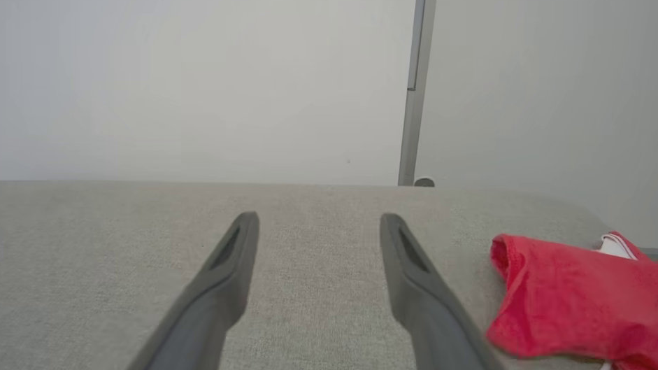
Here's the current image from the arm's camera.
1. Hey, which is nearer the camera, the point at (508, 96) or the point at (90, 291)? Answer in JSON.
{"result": "point at (90, 291)"}
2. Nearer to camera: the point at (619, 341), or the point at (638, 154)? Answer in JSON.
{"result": "point at (619, 341)"}
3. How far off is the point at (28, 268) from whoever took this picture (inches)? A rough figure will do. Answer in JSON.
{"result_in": 12}
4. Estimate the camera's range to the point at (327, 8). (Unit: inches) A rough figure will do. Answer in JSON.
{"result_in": 22}
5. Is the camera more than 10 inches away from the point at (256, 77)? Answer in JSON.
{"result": true}
